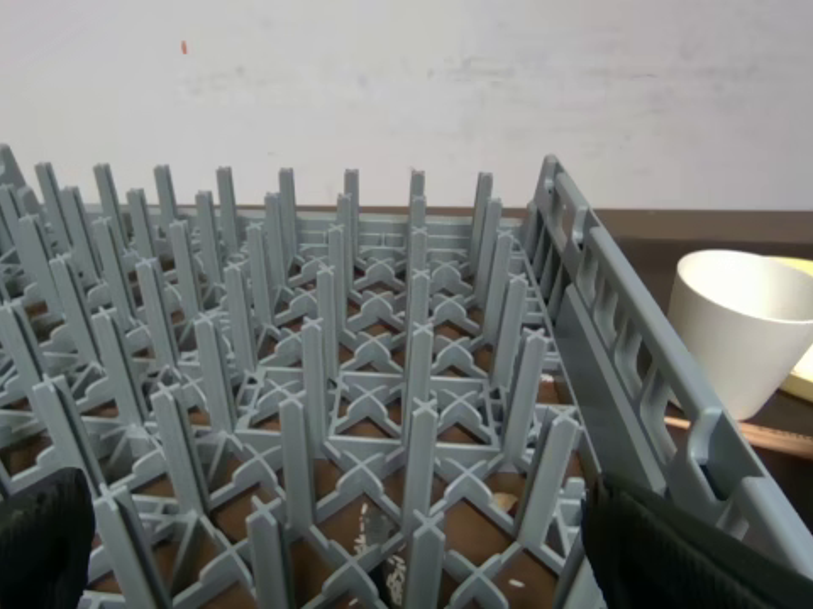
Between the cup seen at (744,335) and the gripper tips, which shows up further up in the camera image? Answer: the cup seen at (744,335)
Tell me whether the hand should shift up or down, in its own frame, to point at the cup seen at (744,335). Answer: down
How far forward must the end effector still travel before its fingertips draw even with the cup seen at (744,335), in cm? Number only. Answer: 17.6
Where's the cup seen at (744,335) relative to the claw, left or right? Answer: right
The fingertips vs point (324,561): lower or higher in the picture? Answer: higher
